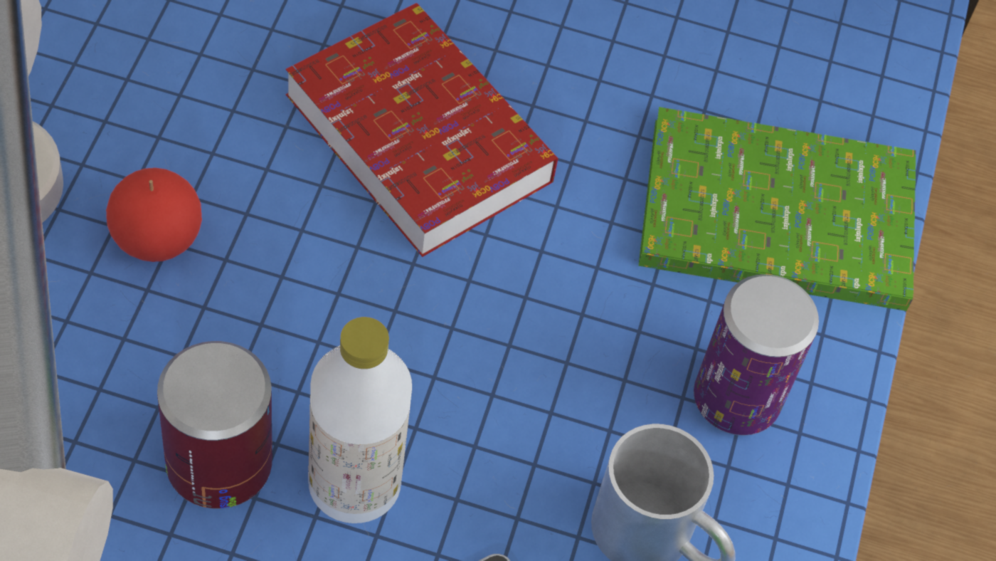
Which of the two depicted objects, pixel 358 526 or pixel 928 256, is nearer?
pixel 358 526

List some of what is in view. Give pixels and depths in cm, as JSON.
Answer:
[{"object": "can", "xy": [216, 423], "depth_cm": 121.5}, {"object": "mug", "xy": [660, 487], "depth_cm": 134.0}]

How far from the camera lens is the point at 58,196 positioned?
55.85 inches

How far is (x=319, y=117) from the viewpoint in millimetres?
1472

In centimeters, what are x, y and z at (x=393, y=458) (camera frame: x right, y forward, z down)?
(-6.9, 124.7, 11.7)

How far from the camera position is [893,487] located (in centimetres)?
210.3

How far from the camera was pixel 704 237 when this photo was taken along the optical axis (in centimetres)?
144.4

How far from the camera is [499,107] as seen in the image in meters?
1.48

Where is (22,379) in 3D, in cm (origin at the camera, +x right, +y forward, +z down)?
(-25.7, 102.0, 5.3)

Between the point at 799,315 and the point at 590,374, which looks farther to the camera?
the point at 590,374

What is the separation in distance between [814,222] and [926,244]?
0.87 m

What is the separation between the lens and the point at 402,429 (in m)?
1.23

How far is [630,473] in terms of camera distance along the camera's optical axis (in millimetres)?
1326

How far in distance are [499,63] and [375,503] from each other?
424 mm

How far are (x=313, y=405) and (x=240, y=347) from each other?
0.252 ft

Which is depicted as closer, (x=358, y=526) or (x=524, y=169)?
(x=358, y=526)

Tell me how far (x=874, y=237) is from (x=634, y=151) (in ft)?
0.66

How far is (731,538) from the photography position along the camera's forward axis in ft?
4.36
